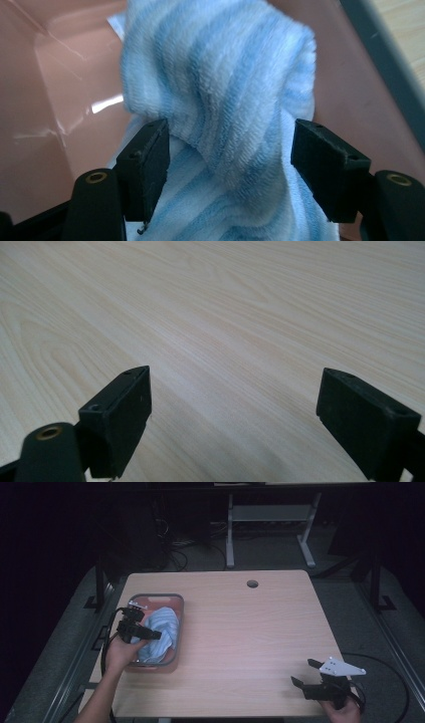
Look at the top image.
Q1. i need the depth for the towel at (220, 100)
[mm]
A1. ~102 mm

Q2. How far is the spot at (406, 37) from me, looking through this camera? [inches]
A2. ~8.8 in

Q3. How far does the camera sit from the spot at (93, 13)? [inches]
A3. ~7.0 in

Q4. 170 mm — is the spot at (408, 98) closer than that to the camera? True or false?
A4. true

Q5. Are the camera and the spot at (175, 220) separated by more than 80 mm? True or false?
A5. true

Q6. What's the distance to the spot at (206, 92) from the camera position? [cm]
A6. ~10.4 cm

